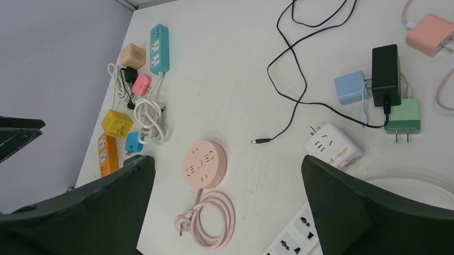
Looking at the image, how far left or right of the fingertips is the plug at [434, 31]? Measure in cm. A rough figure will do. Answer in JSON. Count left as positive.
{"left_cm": -27}
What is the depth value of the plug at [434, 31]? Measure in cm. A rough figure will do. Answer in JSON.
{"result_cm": 34}
